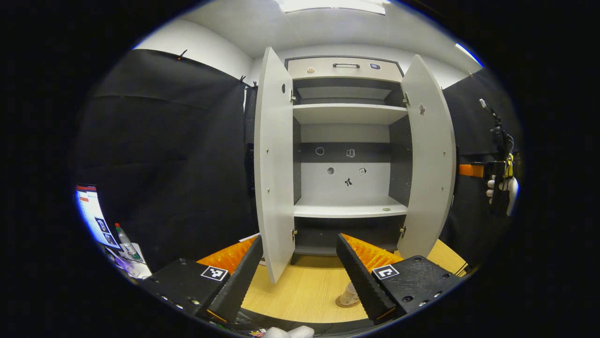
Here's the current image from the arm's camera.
Does the flat-panelled grey cabinet at pixel x=344, y=159 appear closer to the camera than the point at x=261, y=279 in this picture?
Nope
How far does the point at x=225, y=188 lie from the point of view of this shot in millimetres? Roughly is fine. Number only.
966
From the camera, how far is the point at x=311, y=76 in millimetres? Roughly is fine. Number only.
491
What distance separates the point at x=237, y=218 from the camera in millimetres? Roughly is fine. Number only.
1057
how far is the flat-panelled grey cabinet at pixel x=344, y=159 from the point at x=311, y=76 in real life
In millimetres, please. Roughly is fine. Number only.
474
